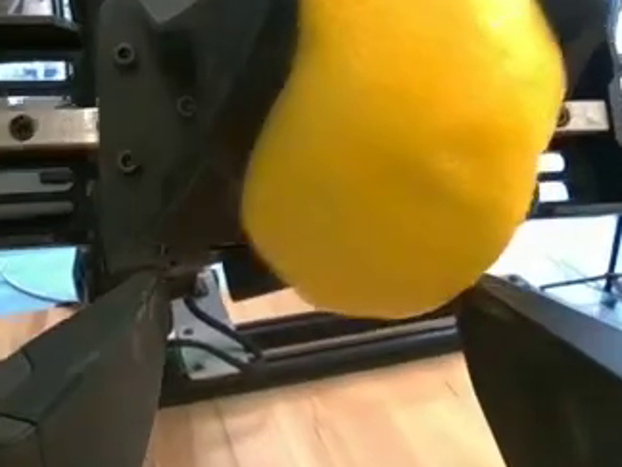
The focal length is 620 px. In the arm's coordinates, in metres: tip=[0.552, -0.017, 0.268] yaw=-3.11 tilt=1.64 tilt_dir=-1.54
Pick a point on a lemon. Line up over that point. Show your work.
Lemon: at (409, 112)
Going straight down, the gripper lands: below the picture
Gap right in the picture ≈ 0.009 m
Gap up in the picture ≈ -0.019 m, ignoring height (the point only appears above the landing spot because of the viewpoint)
Picture right, in the arm's axes = (cos(yaw), sin(yaw)) = (cos(-3.11), sin(-3.11)) = (-1.000, -0.032)
Picture up, in the arm's axes = (-sin(yaw), cos(yaw)) = (0.032, -1.000)
Move = gap right × picture right + gap up × picture up = 0.009 × (-1.000, -0.032) + (-0.019) × (0.032, -1.000) = (-0.010, 0.019) m
Goal = tip + move = (0.552, -0.017) + (-0.010, 0.019) = (0.542, 0.002) m
Distance to move = √((-0.010)² + 0.019²) = 0.021 m
Lined up before the move (within 0.02 m)? 0.021 ≥ 0.02, so no
